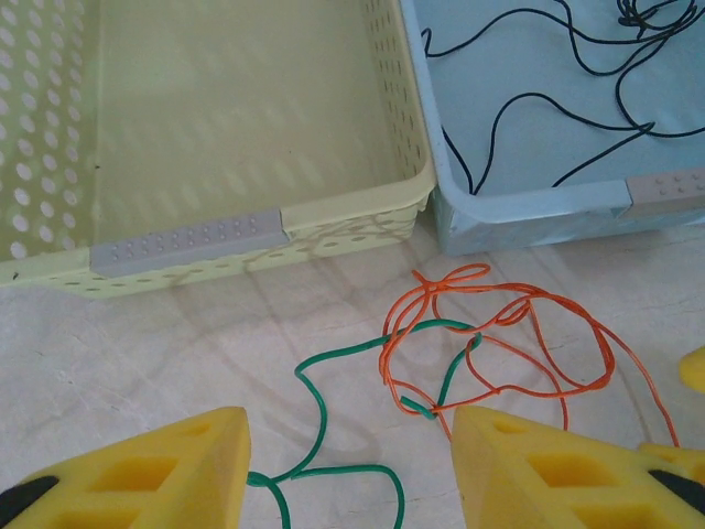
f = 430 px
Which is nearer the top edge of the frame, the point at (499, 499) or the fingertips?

the fingertips

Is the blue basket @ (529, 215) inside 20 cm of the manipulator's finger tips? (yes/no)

yes

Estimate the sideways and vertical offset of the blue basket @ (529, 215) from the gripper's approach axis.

right by 6.4 cm and up by 2.1 cm

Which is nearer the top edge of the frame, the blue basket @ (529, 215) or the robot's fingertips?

the blue basket @ (529, 215)

